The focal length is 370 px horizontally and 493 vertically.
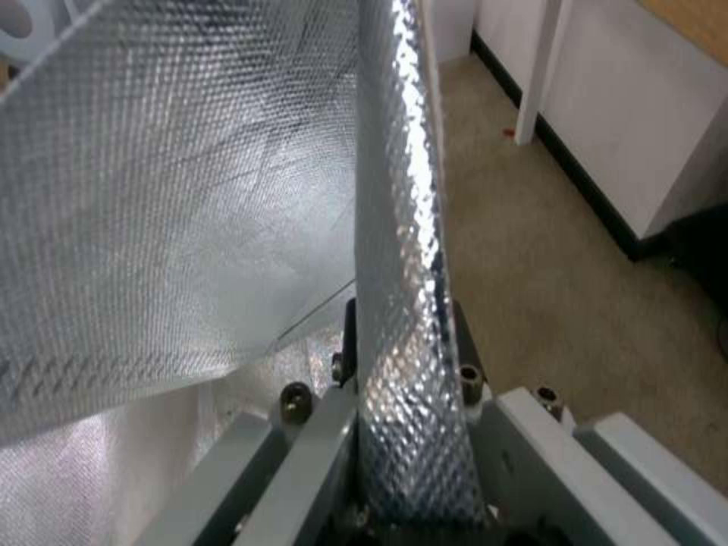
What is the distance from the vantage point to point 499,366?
844 millimetres

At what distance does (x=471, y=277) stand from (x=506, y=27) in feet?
2.494

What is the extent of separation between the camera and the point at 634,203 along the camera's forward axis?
0.941 meters

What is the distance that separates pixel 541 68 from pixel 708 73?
1.378ft

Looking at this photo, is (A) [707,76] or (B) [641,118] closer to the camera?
(A) [707,76]

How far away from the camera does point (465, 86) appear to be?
140.4 centimetres

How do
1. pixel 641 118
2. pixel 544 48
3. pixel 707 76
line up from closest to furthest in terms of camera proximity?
pixel 707 76 → pixel 641 118 → pixel 544 48

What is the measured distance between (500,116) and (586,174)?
349 millimetres

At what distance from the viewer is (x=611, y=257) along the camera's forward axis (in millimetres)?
980

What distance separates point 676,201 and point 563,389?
0.454 metres

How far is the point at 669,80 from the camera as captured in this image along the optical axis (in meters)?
0.793

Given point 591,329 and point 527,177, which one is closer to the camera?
point 591,329

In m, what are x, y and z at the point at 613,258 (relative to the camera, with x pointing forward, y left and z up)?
(0.979, -0.665, 0.028)

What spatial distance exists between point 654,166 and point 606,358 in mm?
363

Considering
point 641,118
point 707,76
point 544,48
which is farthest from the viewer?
point 544,48

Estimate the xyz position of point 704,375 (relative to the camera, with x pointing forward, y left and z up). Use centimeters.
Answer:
(81.2, -75.4, -17.3)

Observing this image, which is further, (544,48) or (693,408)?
(544,48)

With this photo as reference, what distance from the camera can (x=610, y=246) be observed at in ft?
3.270

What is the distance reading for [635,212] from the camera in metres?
0.942

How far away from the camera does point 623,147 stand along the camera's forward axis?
0.936 meters

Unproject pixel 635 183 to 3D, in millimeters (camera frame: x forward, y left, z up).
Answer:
(926, -683, 168)

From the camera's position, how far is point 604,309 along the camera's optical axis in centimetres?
90.6

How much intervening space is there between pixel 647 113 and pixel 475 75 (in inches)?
27.13
